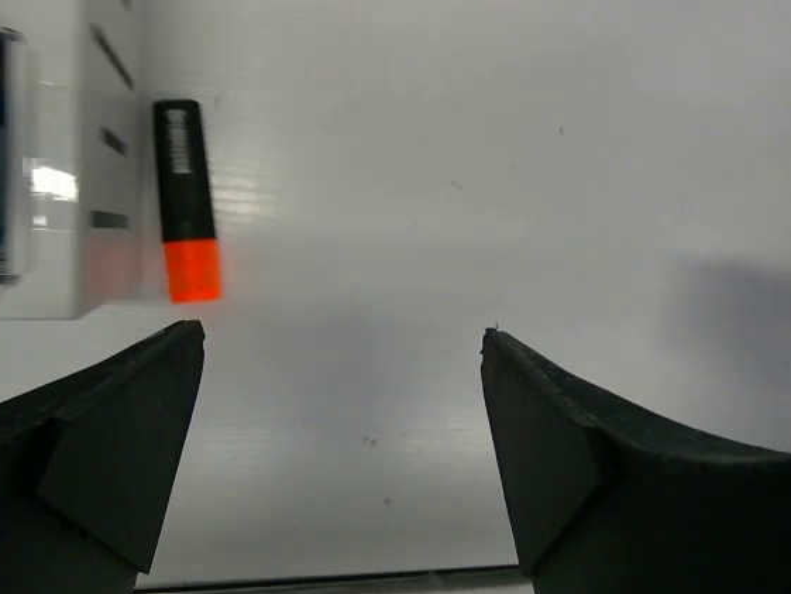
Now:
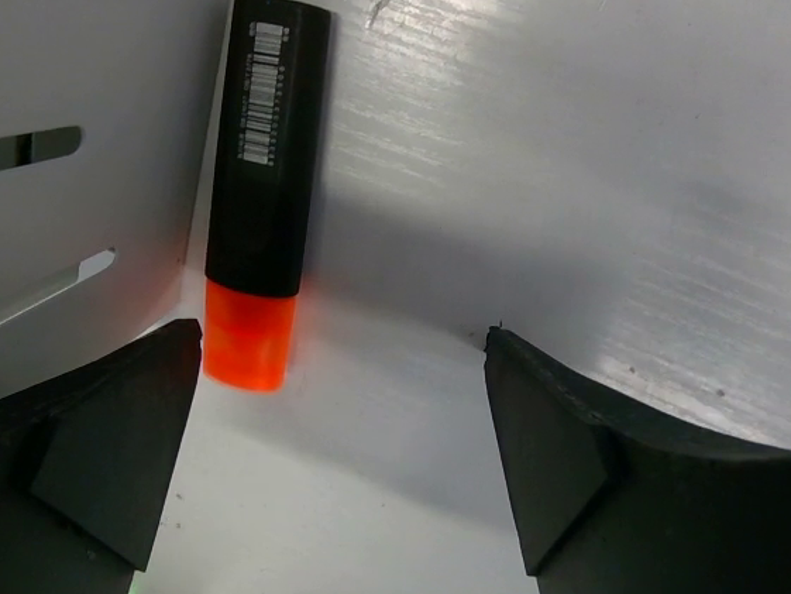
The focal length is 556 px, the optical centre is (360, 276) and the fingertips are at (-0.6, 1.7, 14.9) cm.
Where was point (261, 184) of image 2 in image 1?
[186, 184]
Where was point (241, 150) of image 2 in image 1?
[172, 168]
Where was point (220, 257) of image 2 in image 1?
[170, 225]
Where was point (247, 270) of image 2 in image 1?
[187, 228]
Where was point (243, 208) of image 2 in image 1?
[179, 196]
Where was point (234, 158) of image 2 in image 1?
[169, 172]
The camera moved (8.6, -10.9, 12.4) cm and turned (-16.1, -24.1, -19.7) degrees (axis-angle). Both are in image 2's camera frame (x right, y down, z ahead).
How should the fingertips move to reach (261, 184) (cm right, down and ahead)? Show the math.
Match in image 1: (186, 184)
Lens distortion: small
With the camera's turn undone = (186, 184) rotated by (16.1, 24.1, 19.7) degrees = (490, 0)
Shift in x = 490 − 261 = 229 px
Pixels from centre = 490 − 360 = 130 px
Depth = (focal length × move right − pixels from centre × move ahead) ÷ shift = (556 × 8.6 − 130 × 12.4) ÷ 229 = (4781.6 − 1612) ÷ 229 = 3169.6 ÷ 229 = 13.8 cm
Right of the camera = (x − centre x) × depth ÷ focal length = (261 − 360) × 13.8 ÷ 556 = -2.5 cm
Down from the camera = (y − centre y) × depth ÷ focal length = (184 − 276) × 13.8 ÷ 556 = -2.3 cm
From the fingertips = (right, down, depth) − fingertips = (-2.5, -2.3, 13.8) − (-0.6, 1.7, 14.9) = (-1.9, -4.0, -1.1) cm
Between the fingers? no
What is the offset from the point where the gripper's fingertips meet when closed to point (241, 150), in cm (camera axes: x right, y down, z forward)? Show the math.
Match in image 1: (172, 168)
Lens distortion: small
With the camera's turn undone = (172, 168) rotated by (16.1, 24.1, 19.7) degrees = (482, -22)
Shift in x = 482 − 241 = 241 px
Pixels from centre = 482 − 360 = 122 px
Depth = (focal length × move right − pixels from centre × move ahead) ÷ shift = (556 × 8.6 − 122 × 12.4) ÷ 241 = (4781.6 − 1512.8) ÷ 241 = 3268.8 ÷ 241 = 13.6 cm
Right of the camera = (x − centre x) × depth ÷ focal length = (241 − 360) × 13.6 ÷ 556 = -2.9 cm
Down from the camera = (y − centre y) × depth ÷ focal length = (150 − 276) × 13.6 ÷ 556 = -3.1 cm
From the fingertips = (right, down, depth) − fingertips = (-2.9, -3.1, 13.6) − (-0.6, 1.7, 14.9) = (-2.3, -4.8, -1.3) cm
Between the fingers? no
